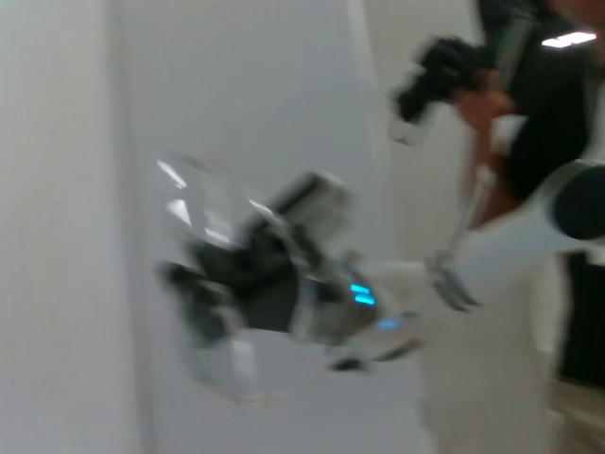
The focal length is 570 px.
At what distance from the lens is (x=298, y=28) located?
33.65 inches

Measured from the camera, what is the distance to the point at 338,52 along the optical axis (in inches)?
33.04

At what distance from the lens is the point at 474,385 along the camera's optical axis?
171.7 cm

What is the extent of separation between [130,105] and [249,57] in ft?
0.659

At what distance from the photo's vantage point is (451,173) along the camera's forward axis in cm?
179.8

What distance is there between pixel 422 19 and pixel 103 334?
1575 mm

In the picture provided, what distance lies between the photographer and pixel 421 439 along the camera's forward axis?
750mm

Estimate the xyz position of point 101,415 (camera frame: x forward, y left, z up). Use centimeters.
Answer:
(73.2, 24.5, -23.5)

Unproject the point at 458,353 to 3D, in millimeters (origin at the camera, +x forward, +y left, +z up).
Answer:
(1735, -487, -371)

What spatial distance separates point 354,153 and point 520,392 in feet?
3.930

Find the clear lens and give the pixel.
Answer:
(194, 193)

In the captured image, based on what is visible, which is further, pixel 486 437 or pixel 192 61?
pixel 486 437

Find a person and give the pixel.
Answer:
(530, 104)

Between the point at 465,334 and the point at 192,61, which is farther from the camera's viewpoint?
the point at 465,334

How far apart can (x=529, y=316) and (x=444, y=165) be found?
51.7 cm

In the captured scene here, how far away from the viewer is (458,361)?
173.2 cm

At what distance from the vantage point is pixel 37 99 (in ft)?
2.399

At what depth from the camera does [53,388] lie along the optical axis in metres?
0.653
